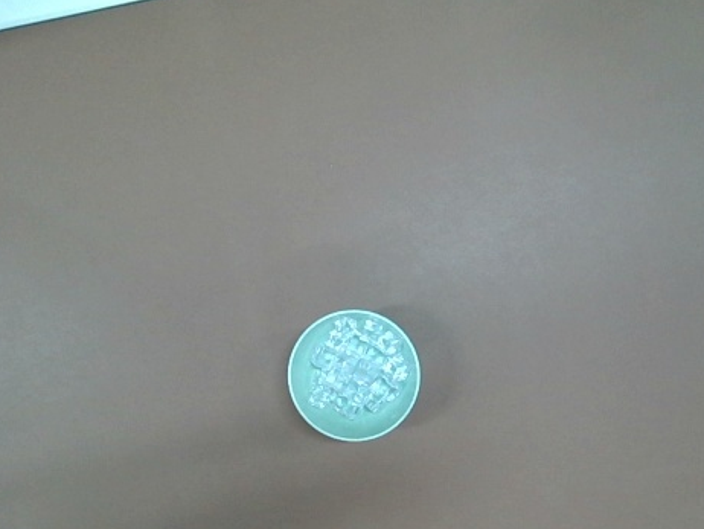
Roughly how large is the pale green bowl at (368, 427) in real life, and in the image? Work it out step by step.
Real span ≈ 13.5 cm
Edge pixels: (354, 310), (354, 441)
Span in the image = 441 - 310 = 131 px
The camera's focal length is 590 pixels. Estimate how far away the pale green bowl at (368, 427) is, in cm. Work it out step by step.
Depth = focal length * real span / span in the image = 590 * 13.5 / 131 = 60.8 cm
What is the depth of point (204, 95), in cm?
63.1
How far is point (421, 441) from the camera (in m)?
0.658
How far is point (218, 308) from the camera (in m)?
0.649
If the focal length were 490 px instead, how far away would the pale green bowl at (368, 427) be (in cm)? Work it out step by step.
Depth = focal length * real span / span in the image = 490 * 13.5 / 131 = 50.5 cm
